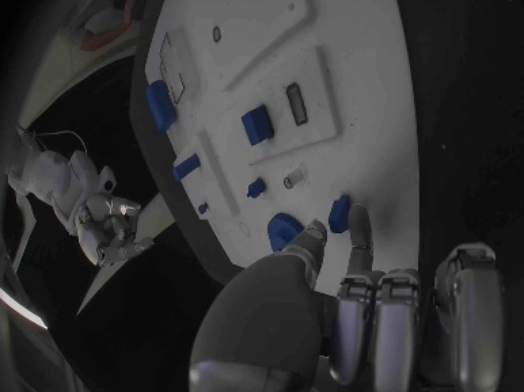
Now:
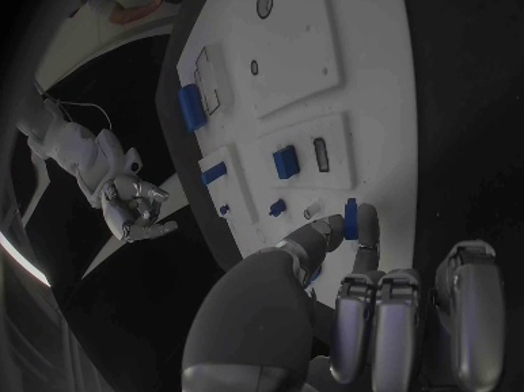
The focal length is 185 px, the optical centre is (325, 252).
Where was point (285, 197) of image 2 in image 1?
[264, 174]
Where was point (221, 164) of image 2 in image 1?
[194, 156]
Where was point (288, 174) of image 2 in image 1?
[261, 137]
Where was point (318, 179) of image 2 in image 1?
[296, 136]
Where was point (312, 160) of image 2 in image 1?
[287, 115]
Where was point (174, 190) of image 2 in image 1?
[159, 211]
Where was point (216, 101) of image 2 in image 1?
[181, 85]
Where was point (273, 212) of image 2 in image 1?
[251, 193]
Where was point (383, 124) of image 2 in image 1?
[365, 48]
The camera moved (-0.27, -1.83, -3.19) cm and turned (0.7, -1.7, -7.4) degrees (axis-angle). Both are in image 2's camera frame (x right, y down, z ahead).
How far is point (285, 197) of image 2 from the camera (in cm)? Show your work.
Match in image 1: (264, 174)
Lens distortion: too large to triangulate
Depth ~ 21.8 cm
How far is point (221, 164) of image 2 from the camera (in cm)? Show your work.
Match in image 1: (194, 156)
Lens distortion: too large to triangulate
Depth ~ 24.1 cm
